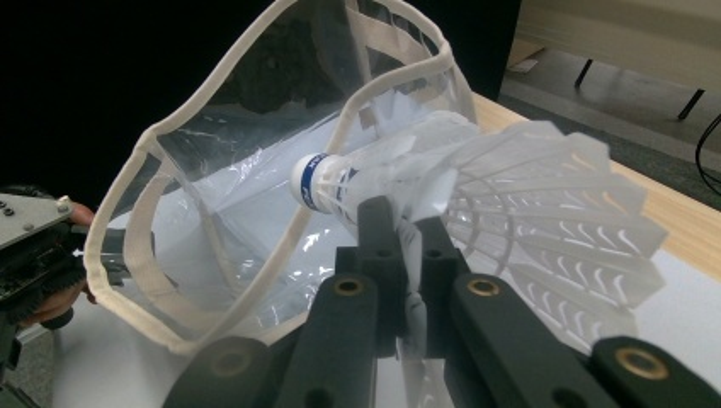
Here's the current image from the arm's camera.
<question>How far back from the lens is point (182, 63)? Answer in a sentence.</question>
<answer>In camera coordinates, point (182, 63) has a depth of 108.9cm.</answer>
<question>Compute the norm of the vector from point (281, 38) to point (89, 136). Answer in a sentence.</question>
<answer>distance from point (281, 38) to point (89, 136) is roughly 102.4cm</answer>
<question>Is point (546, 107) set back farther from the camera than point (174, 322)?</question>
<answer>yes</answer>
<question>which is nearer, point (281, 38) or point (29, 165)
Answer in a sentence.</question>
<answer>Comparing how far point (281, 38) and point (29, 165) are from the camera, the nearer is point (281, 38).</answer>
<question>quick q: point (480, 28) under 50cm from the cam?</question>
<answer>no</answer>
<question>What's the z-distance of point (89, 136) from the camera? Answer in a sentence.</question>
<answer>In camera coordinates, point (89, 136) has a depth of 106.5cm.</answer>
